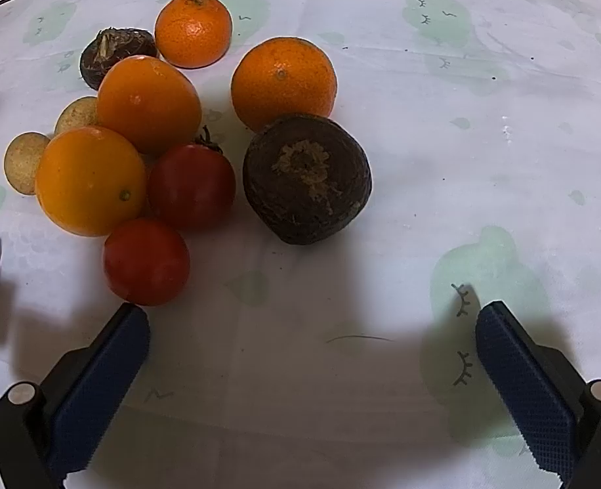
Point (259, 115) is at a depth of 13.8 cm.
Of point (140, 283) and point (563, 29), nearest the camera position is point (140, 283).
Of point (112, 144) and point (505, 190), the one sitting further away is point (505, 190).
Point (535, 163) appears at a camera distance of 14.4 cm.
Point (125, 220) appears at a camera distance of 11.8 cm.
